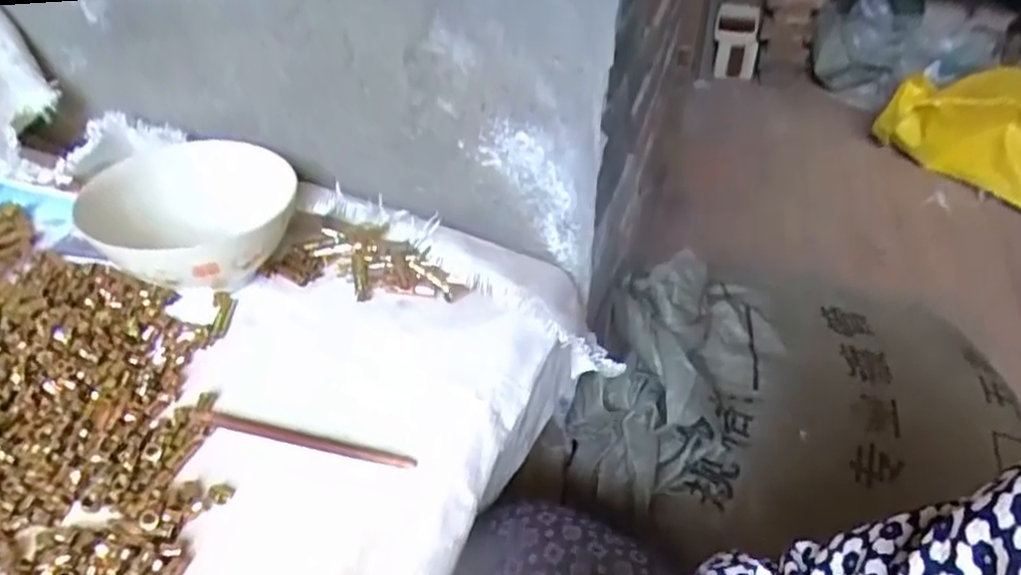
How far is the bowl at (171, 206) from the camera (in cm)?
52.4
